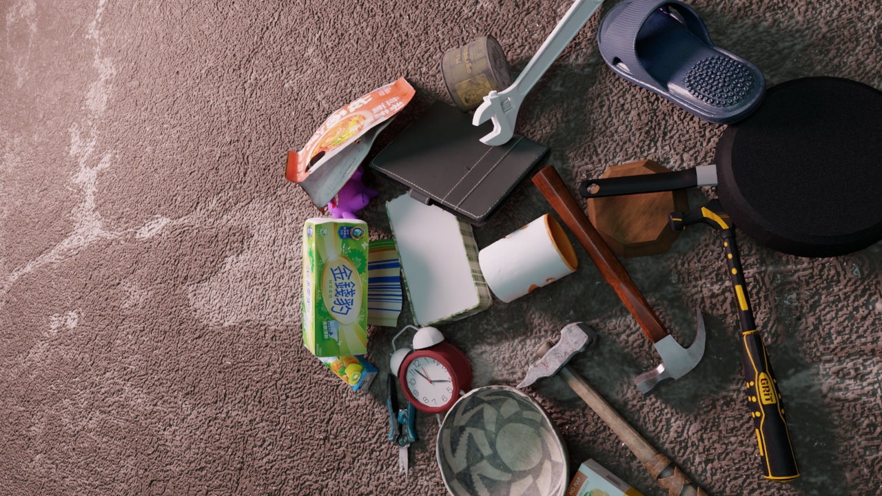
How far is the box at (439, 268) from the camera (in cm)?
91.6
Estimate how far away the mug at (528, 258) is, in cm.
83.0
